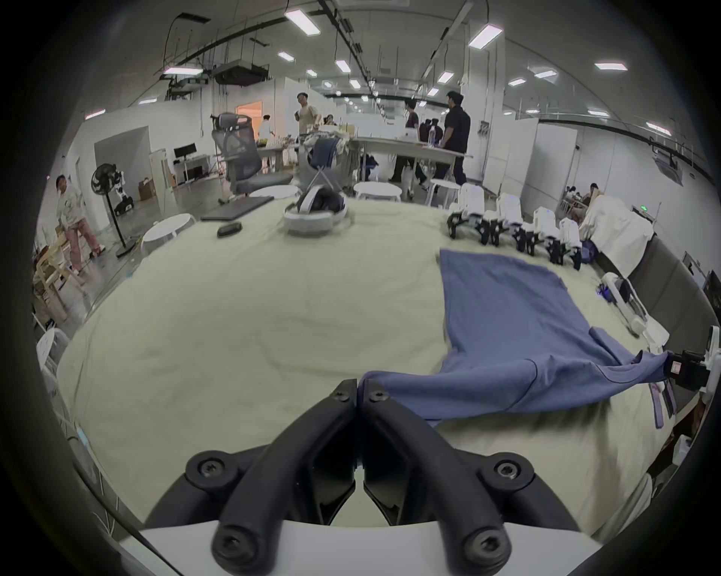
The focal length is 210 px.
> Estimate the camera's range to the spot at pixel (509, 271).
50.0 cm.
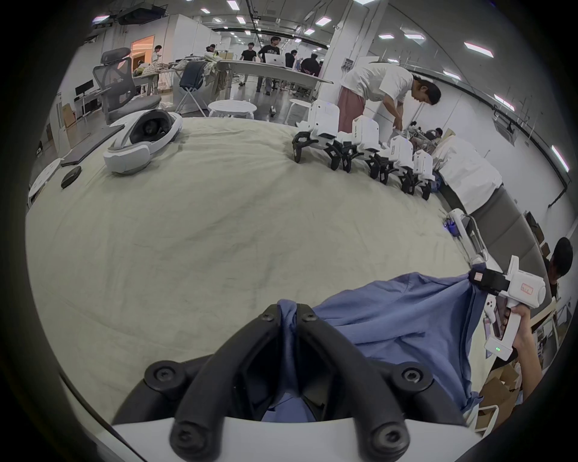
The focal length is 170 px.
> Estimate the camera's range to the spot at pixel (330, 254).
28.3 cm.
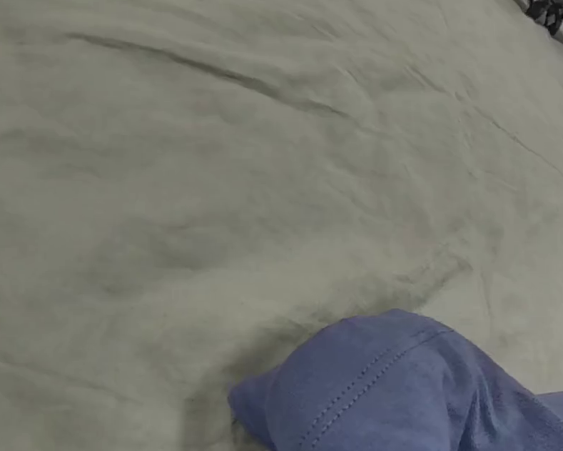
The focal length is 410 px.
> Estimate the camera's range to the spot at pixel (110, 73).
16.0 cm.
